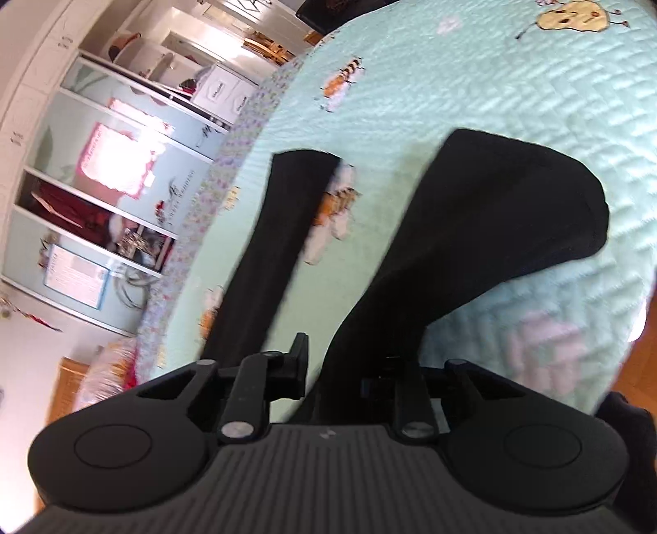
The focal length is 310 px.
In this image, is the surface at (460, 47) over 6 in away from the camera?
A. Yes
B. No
A.
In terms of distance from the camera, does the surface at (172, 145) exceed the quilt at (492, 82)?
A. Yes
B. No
A.
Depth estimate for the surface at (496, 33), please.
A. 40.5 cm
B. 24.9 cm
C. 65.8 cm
B.
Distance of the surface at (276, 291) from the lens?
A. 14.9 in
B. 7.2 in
A.
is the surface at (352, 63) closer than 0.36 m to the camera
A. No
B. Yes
A.
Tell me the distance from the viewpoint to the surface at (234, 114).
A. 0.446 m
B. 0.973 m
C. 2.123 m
C.
